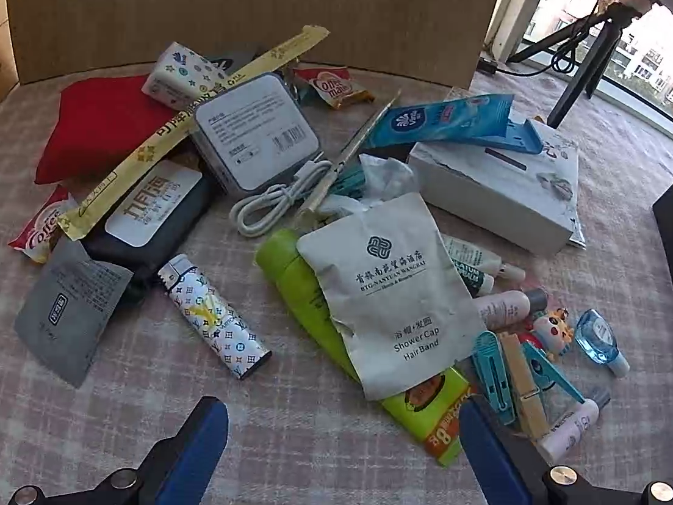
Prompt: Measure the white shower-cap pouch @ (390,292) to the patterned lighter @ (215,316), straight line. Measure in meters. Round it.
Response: ~0.09 m

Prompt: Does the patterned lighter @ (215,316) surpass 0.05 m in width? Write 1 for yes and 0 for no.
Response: 0

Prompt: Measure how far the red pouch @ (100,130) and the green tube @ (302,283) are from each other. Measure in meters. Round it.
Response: Looks like 0.18 m.

